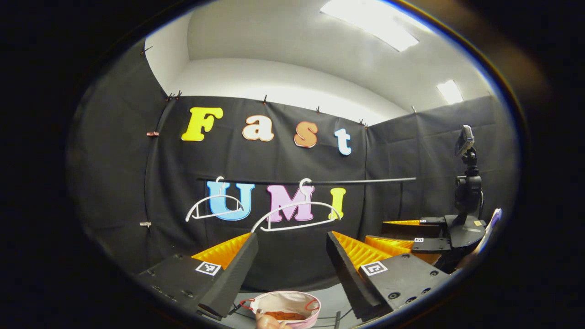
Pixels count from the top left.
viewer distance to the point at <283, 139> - 109.3 cm
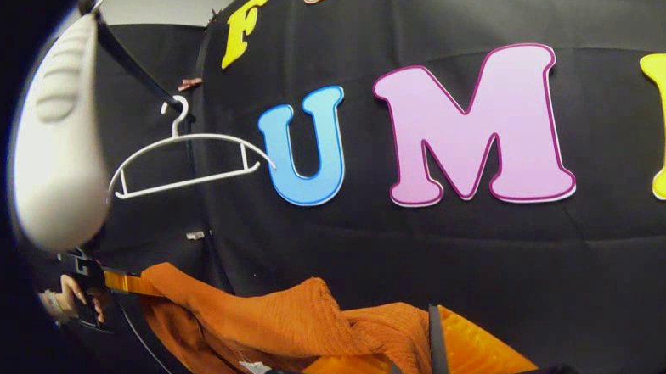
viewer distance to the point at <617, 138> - 21.9 cm
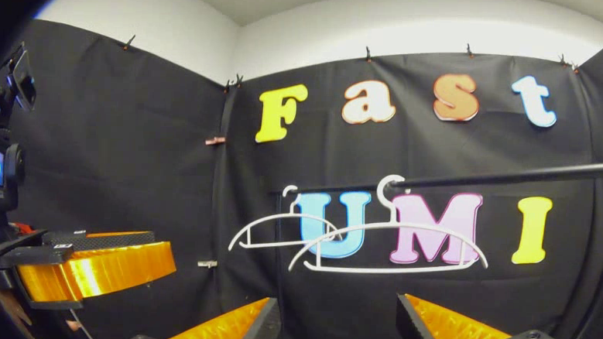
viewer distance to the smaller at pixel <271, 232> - 107.1 cm
